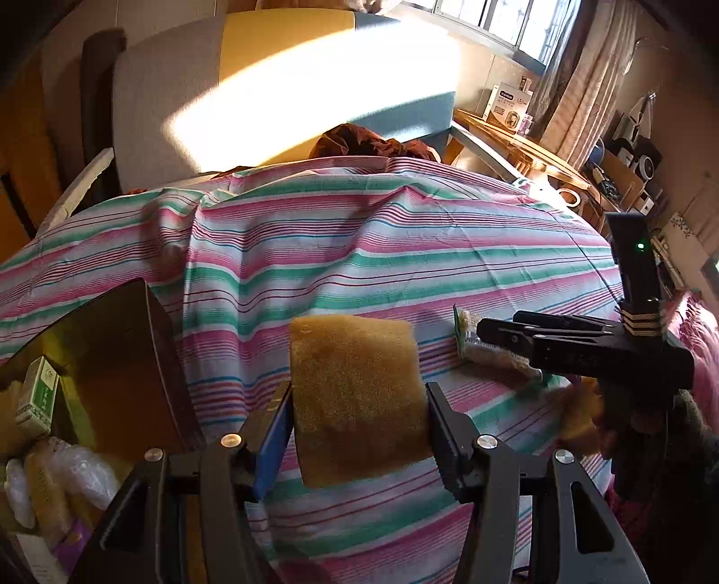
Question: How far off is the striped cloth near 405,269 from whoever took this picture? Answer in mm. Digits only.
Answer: 283

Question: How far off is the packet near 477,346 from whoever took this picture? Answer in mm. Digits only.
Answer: 216

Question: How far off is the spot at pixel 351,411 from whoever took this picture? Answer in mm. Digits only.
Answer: 101

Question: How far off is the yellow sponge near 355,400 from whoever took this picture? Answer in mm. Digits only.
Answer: 103

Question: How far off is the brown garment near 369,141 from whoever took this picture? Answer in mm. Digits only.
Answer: 507

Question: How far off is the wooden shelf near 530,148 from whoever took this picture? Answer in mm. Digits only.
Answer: 796

